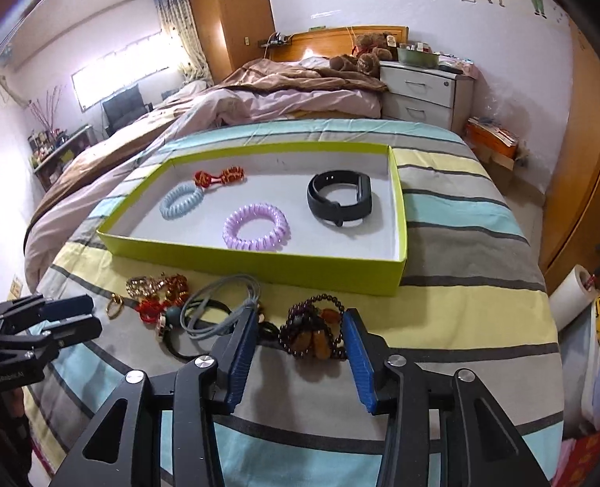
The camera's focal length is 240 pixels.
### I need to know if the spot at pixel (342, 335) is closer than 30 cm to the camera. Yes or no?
Yes

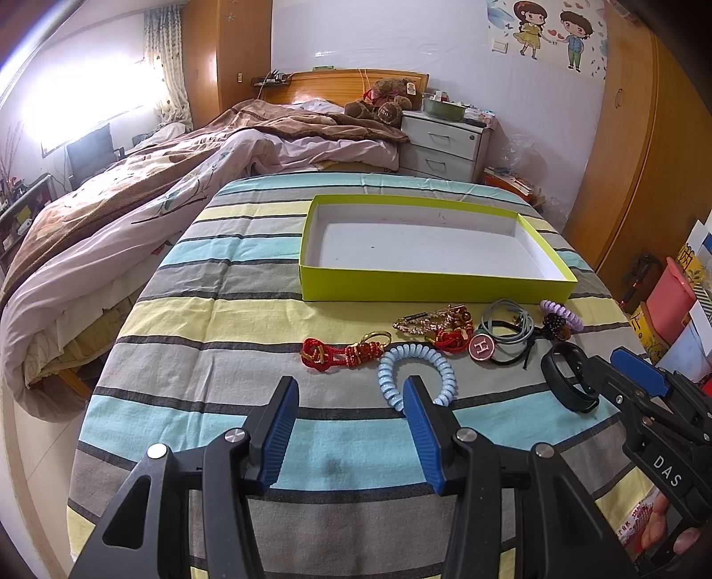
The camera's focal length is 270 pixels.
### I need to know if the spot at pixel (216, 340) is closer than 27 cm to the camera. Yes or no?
Yes

